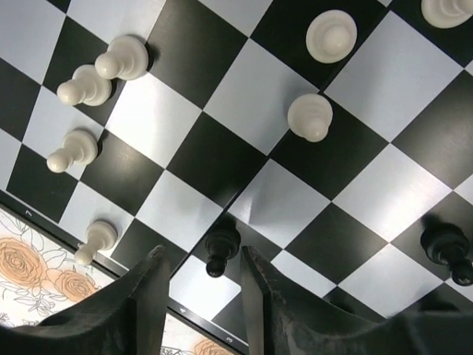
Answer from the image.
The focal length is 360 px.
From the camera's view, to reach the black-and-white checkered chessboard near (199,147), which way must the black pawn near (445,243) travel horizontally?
Left.
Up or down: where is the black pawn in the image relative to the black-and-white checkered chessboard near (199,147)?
Down.
